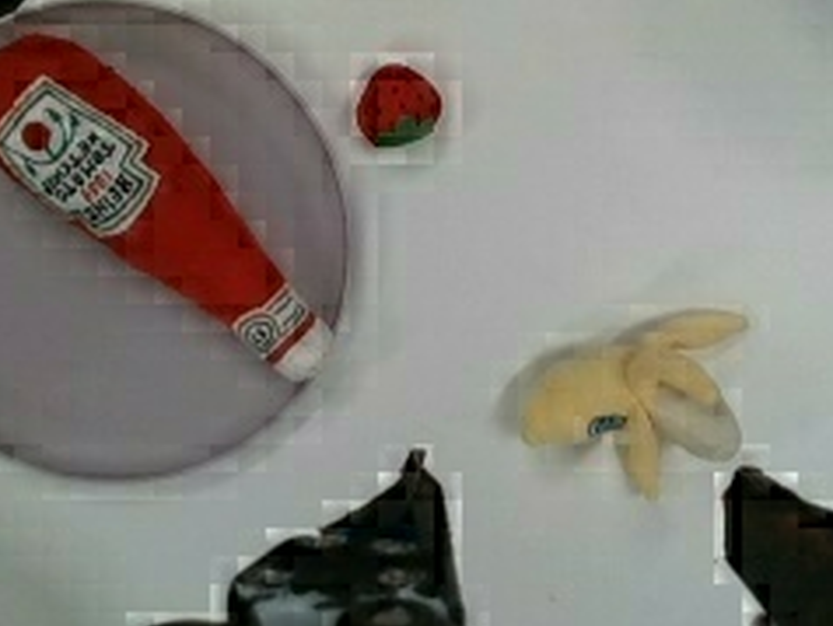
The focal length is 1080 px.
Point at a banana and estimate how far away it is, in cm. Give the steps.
Position in the image: (628, 400)
Edge pixels: (615, 337), (661, 473)
Size in the image = sqrt((661 - 615)^2 + (473 - 337)^2) = 144 px
Physical size ≈ 7.8 cm
Distance = focal length * physical size / size in the image = 1080 * 7.8 / 144 = 58.5 cm
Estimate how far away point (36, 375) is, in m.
0.580
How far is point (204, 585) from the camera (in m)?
0.583
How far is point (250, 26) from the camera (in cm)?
57.9
